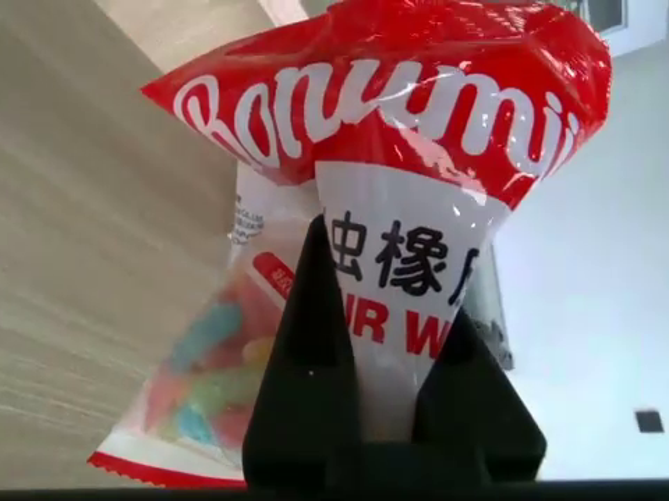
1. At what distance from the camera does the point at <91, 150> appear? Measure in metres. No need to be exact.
0.45 m
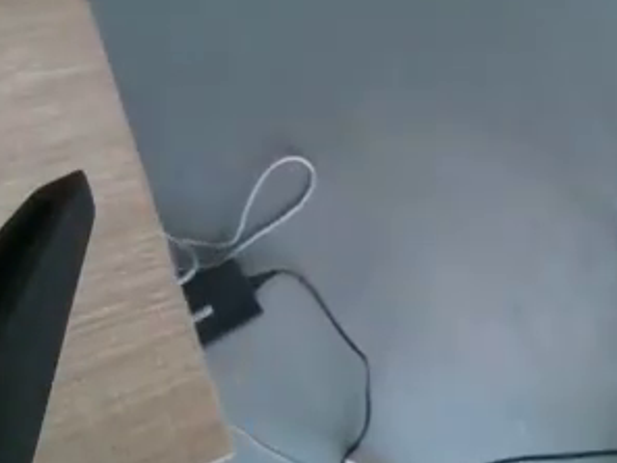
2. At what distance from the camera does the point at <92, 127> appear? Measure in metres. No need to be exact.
0.29 m
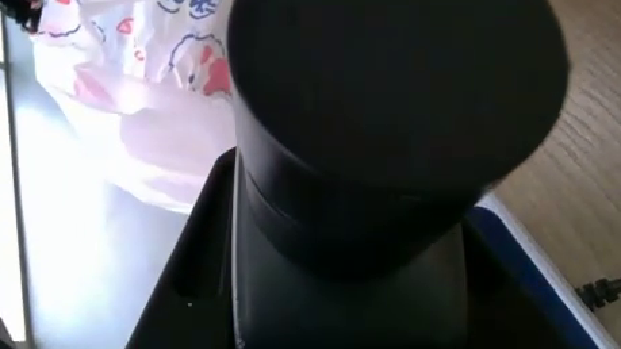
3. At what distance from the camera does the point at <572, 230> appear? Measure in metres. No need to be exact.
0.21 m
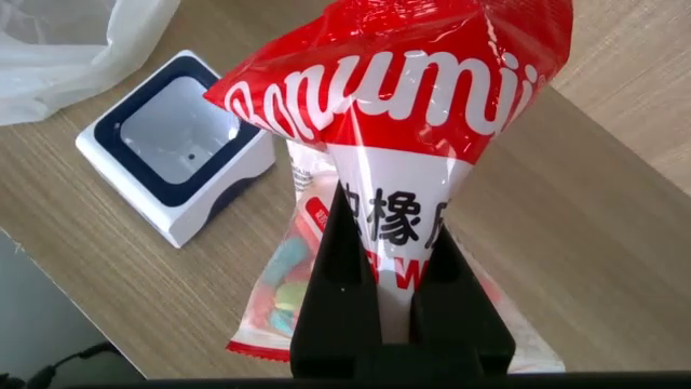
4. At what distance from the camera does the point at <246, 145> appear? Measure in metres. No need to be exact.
0.25 m
